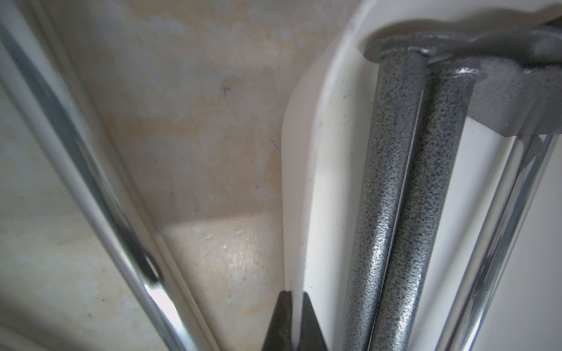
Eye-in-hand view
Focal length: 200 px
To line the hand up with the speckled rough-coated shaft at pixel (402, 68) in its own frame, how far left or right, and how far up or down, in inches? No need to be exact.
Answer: right 2in and up 4in
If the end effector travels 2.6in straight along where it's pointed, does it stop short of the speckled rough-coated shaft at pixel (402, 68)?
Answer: nope
